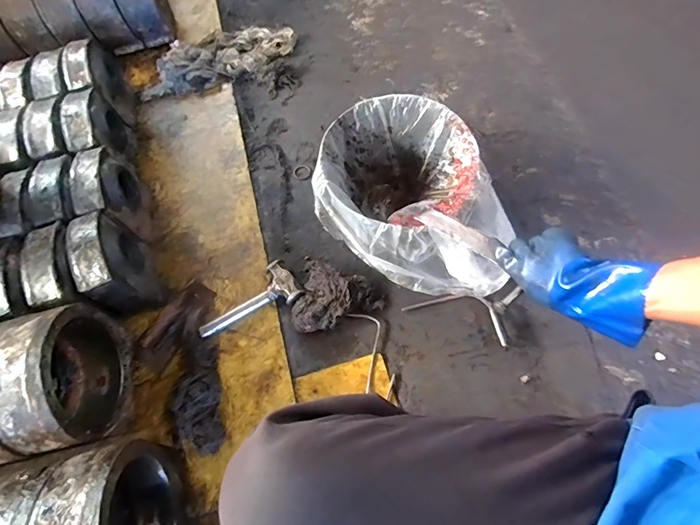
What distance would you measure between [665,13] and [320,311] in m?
1.17

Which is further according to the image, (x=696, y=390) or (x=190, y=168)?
(x=190, y=168)

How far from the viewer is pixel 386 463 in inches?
11.95

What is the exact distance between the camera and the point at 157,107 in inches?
42.98

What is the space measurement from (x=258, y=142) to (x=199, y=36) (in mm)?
452

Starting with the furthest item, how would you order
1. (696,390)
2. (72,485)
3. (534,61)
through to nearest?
(534,61) → (696,390) → (72,485)

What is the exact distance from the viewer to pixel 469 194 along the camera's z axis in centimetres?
72.1

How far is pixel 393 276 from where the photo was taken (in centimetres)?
78.1

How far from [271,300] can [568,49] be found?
1.17 m

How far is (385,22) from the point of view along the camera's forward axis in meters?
1.16

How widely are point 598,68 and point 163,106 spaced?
1.24 metres

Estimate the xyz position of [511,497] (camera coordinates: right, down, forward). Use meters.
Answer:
(0.119, 0.174, 0.311)

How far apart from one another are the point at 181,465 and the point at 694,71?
1.49 m

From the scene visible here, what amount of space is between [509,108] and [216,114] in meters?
0.73

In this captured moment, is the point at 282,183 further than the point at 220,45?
No

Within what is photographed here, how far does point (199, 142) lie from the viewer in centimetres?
103.6

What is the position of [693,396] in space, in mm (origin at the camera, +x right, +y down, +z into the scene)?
(588, 229, 719)

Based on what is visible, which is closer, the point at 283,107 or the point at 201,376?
the point at 201,376

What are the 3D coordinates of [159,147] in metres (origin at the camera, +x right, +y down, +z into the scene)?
(-0.471, -0.285, 1.041)

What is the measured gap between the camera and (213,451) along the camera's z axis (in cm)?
73.1

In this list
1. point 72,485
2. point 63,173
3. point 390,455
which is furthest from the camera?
point 63,173

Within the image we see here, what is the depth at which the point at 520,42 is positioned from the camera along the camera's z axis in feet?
3.55

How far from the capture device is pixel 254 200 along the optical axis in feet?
3.14
